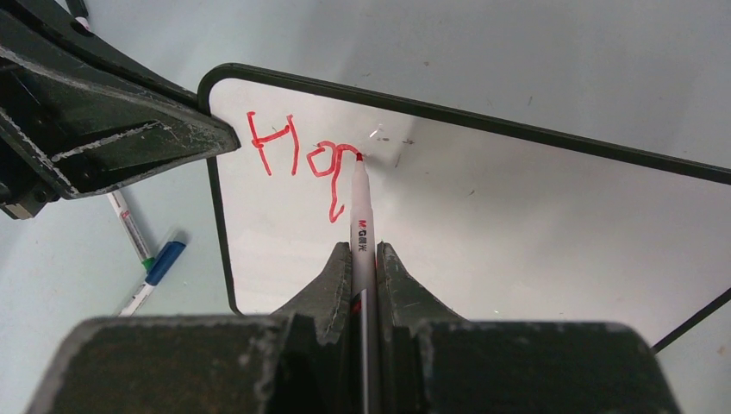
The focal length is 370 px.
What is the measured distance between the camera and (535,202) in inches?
7.34

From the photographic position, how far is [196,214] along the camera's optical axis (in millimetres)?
335

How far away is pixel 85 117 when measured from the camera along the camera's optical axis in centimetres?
16.7

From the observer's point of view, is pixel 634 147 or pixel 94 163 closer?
pixel 94 163

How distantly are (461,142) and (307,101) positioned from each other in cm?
7.3

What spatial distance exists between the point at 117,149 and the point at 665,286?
0.30 m

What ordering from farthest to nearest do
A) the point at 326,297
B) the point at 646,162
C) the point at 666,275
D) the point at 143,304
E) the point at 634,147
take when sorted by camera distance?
1. the point at 634,147
2. the point at 143,304
3. the point at 666,275
4. the point at 646,162
5. the point at 326,297

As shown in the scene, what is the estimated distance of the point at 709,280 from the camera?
202 mm

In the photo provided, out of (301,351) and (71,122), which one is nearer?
(301,351)

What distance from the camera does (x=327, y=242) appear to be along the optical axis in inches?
8.95

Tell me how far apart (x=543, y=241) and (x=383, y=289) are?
13.9 centimetres

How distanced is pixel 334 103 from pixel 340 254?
77 mm

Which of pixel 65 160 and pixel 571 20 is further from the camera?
pixel 571 20

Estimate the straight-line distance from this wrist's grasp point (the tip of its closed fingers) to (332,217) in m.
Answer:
0.07

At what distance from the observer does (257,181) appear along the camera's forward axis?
0.671 ft

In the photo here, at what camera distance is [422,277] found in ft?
0.76

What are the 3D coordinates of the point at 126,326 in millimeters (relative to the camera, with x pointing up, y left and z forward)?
(-11, 22, 34)

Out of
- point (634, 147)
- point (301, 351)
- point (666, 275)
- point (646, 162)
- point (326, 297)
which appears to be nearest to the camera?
point (301, 351)

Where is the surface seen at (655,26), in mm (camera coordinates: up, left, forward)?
(182, -286, 365)

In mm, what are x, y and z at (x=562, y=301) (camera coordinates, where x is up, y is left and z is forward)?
(-57, -120, 228)

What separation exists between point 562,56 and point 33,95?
15.87 inches

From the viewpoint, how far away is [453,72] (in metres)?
0.36

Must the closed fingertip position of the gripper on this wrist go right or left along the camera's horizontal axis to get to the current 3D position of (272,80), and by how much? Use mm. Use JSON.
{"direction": "left", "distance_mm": 43}

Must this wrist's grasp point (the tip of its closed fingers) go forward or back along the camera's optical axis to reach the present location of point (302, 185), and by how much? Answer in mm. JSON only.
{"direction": "forward", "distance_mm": 52}

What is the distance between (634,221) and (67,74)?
0.873ft

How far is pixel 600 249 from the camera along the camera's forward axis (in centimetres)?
19.9

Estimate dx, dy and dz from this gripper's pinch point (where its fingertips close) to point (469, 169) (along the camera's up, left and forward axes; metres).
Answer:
(0.036, -0.049, 0.031)
